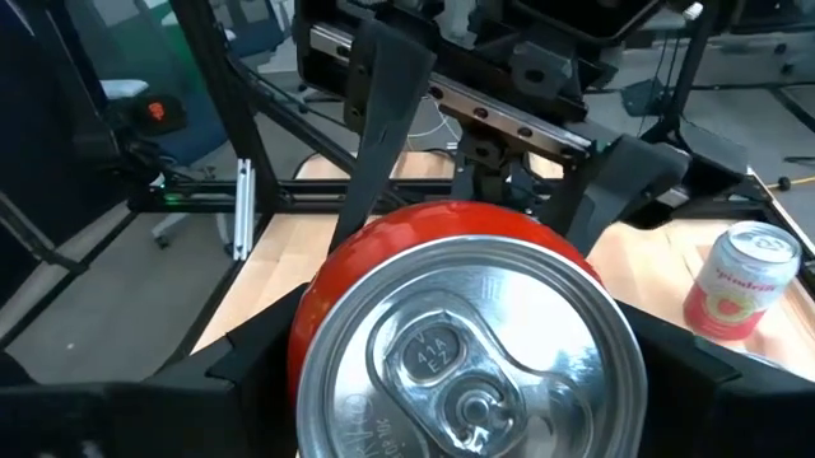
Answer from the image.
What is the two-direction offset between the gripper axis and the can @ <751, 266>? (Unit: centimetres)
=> Move the gripper 29.6 centimetres right and 10.7 centimetres down.
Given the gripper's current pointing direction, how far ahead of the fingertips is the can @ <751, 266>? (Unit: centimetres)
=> Looks like 24.0 centimetres.
